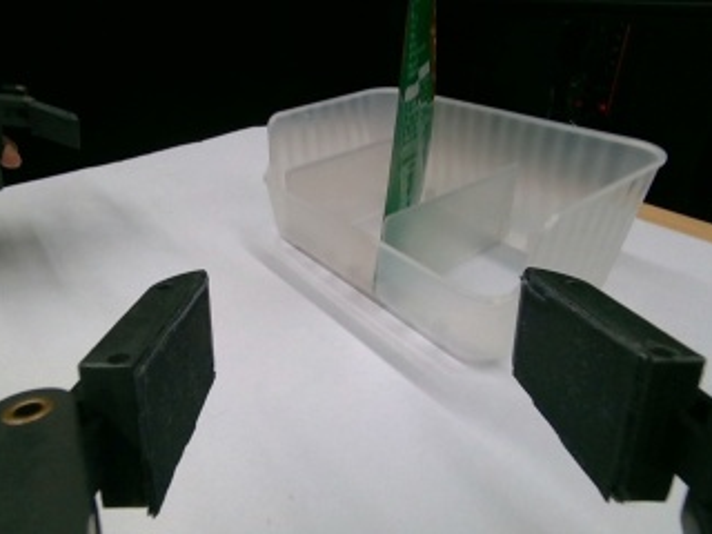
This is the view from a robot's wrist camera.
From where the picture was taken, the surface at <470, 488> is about 8.4 inches away.
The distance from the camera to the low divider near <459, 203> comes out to 12.2 inches.
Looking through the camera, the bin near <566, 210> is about 8.5 inches away.
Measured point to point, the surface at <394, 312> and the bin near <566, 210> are 4.7 inches apart.
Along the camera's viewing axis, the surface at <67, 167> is 45.0 inches out.
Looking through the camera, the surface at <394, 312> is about 11.8 inches away.
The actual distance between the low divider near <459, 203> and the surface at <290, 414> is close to 6.5 inches.
